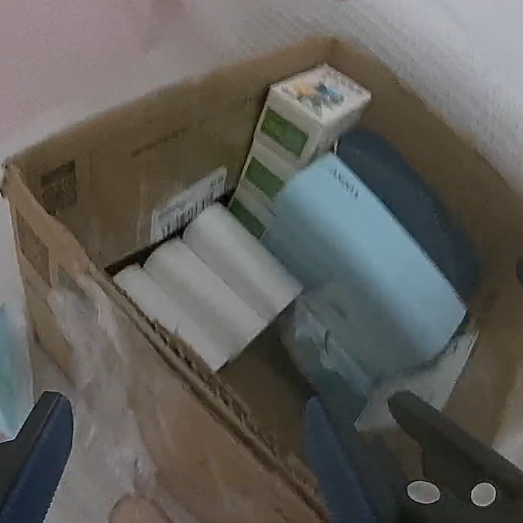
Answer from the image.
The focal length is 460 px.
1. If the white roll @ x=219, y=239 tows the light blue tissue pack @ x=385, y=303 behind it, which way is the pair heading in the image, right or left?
Left
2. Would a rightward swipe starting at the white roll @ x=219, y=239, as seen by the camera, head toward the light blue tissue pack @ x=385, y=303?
Yes
